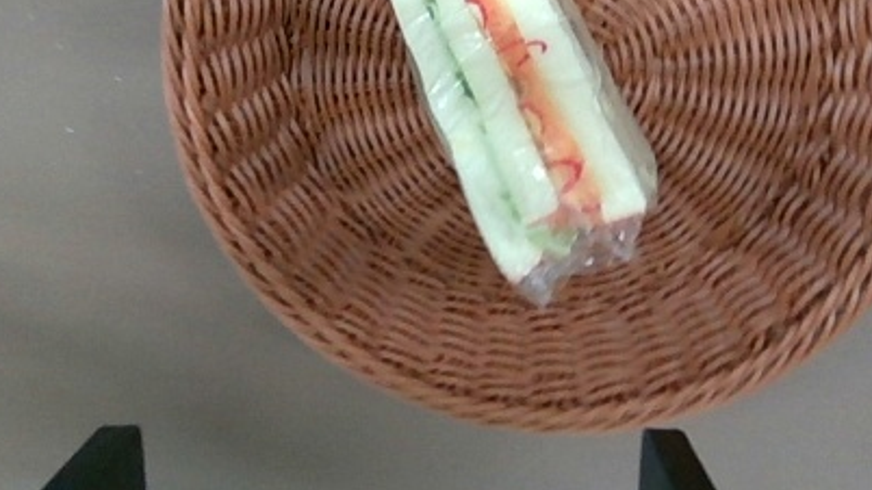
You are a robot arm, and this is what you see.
The sandwich at (510, 79): how far above or below the gripper axis, as the wrist camera sees it? Answer in a sentence.
Nudge it 6.4 cm up.
Is the sandwich at (510, 79) still farther away than 6 cm along the line the tool tip is pointing? Write 1 for yes and 0 for no.
1
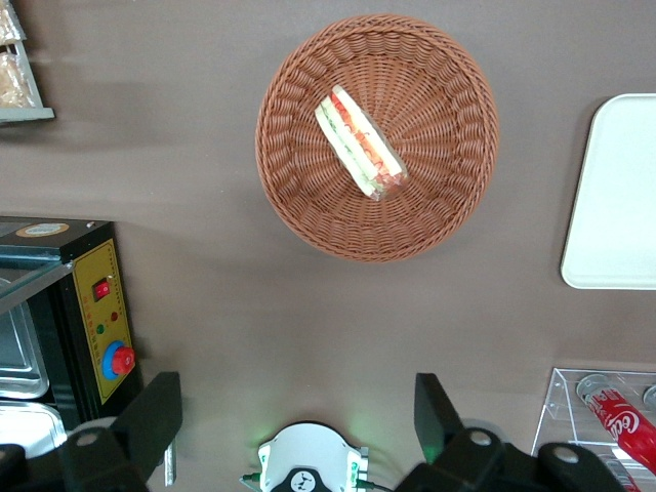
The round reddish-brown basket at (298, 196): how far above or below the gripper axis, as the wrist camera sees it? Answer in a sentence.
Nudge it 6.3 cm up.
Is the round reddish-brown basket at (298, 196) still farther away than 90 cm along the line the tool tip is pointing? Write 1 for yes and 0 for no.
0
